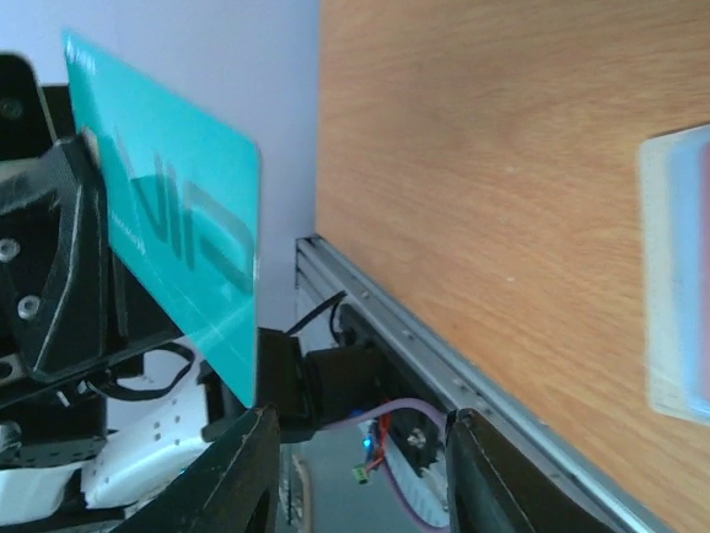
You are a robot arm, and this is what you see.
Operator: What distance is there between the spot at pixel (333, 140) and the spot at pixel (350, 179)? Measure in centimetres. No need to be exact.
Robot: 7
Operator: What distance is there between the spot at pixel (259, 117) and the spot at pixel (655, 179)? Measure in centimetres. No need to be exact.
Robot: 53
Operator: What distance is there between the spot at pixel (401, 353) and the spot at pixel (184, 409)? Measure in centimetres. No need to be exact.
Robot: 18
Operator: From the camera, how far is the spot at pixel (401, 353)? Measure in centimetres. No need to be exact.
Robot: 40
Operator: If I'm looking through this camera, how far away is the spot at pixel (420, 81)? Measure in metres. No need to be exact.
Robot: 0.34
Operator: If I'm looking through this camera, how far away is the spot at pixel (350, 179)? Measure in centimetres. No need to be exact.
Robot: 49
